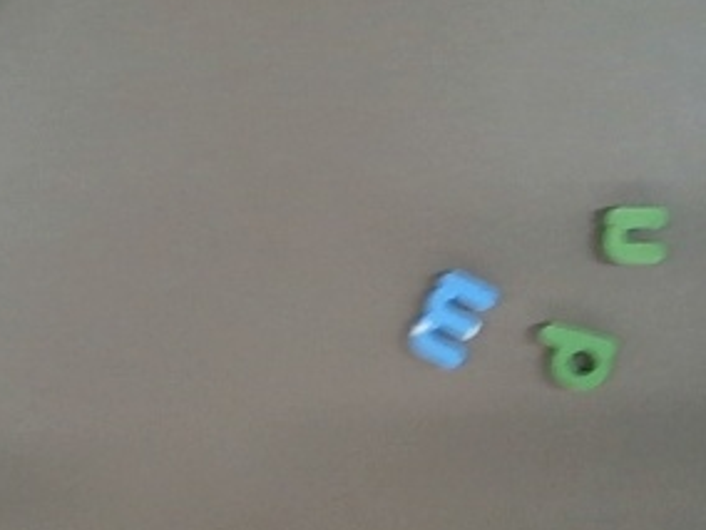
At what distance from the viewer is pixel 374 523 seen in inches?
16.39

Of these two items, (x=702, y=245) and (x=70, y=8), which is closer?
(x=70, y=8)

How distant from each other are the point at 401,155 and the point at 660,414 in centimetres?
15.7

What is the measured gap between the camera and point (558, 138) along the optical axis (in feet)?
1.337

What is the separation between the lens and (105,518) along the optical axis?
0.405 m

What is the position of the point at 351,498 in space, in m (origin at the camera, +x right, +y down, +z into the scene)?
(-0.001, 0.102, 0.414)

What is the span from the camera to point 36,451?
0.399m

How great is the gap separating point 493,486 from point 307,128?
6.79 inches

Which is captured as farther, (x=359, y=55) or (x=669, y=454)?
(x=669, y=454)

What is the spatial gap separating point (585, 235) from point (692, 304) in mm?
55

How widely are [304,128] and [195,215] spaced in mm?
57

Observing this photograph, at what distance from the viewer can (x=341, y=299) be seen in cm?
40.5

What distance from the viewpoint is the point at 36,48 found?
15.10 inches

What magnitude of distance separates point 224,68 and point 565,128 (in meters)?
0.140

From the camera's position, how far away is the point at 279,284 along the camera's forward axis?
15.83 inches

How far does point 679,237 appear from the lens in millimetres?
416

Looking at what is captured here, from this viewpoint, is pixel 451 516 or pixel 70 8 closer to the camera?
pixel 70 8

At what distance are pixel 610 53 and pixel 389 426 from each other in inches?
6.92

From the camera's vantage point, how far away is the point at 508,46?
0.402 meters

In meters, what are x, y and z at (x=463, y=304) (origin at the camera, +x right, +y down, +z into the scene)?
(0.045, 0.017, 0.408)

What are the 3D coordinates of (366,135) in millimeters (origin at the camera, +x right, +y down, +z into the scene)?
(5, -51, 400)
